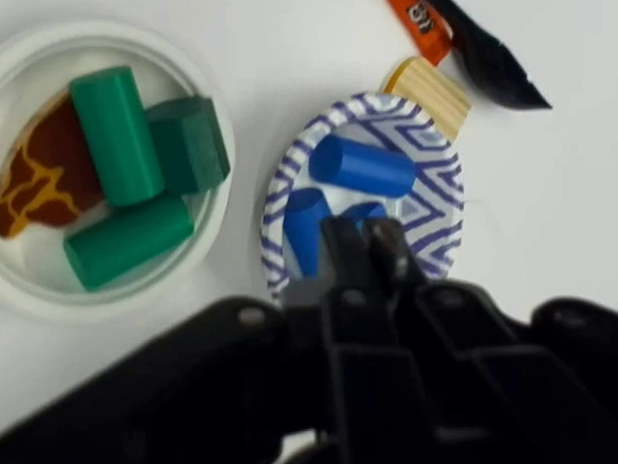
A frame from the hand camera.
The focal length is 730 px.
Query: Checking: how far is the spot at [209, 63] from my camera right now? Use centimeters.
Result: Its depth is about 40.0 centimeters.
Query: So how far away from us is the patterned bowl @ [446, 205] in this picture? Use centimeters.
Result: 47.0 centimeters or so.
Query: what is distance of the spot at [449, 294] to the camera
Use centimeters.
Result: I'd estimate 13.4 centimeters.
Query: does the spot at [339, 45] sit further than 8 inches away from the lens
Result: Yep.
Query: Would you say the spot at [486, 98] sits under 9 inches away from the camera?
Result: Nope.
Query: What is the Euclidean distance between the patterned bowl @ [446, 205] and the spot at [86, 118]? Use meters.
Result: Roughly 0.238 meters in a straight line.
